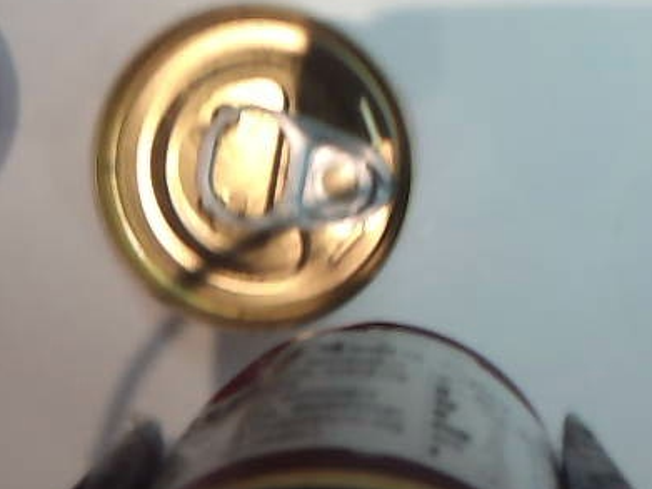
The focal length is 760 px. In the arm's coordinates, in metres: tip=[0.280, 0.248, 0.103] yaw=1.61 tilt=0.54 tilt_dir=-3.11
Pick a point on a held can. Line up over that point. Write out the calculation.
Held can: pixel (356, 421)
Spot straight below the gripper: (362, 429)
Offset right in the picture ≈ 0.001 m
Offset up in the picture ≈ 0.009 m
Picture right, in the arm's axes = (cos(yaw), sin(yaw)) = (cos(1.61), sin(1.61)) = (-0.039, 0.999)
Picture up, in the arm's axes = (-sin(yaw), cos(yaw)) = (-0.999, -0.039)
Move = offset right · picture right + offset up · picture up = 0.001 · (-0.039, 0.999) + 0.009 · (-0.999, -0.039) = (-0.009, 0.001) m
Target = tip + move = (0.280, 0.248) + (-0.009, 0.001) = (0.271, 0.249) m
Distance to move = √((-0.009)² + 0.001²) = 0.009 m
Lined up to begin with (within 0.02 m)? 0.009 < 0.02, so yes
